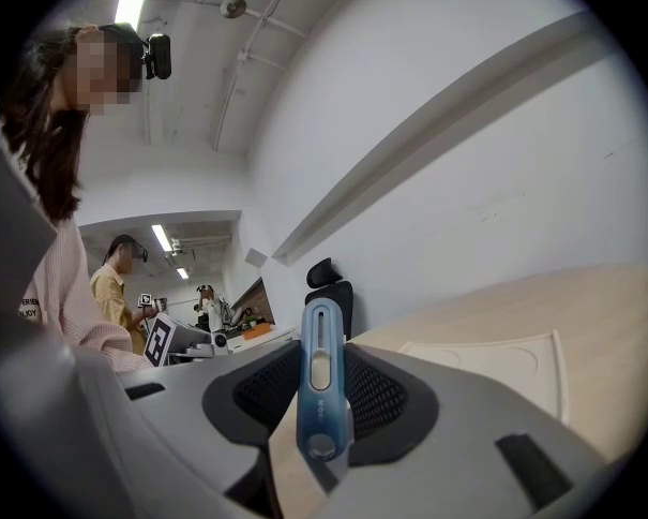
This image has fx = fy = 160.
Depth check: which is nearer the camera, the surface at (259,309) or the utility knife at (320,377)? The utility knife at (320,377).
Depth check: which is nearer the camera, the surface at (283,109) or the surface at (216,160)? The surface at (283,109).
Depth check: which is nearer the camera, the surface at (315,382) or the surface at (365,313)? The surface at (315,382).
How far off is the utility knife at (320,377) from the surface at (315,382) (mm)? About 5 millimeters.
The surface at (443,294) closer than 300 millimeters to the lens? No.
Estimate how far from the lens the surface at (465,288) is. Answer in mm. About 542 millimeters.
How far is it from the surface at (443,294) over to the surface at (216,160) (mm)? About 2555 millimeters.
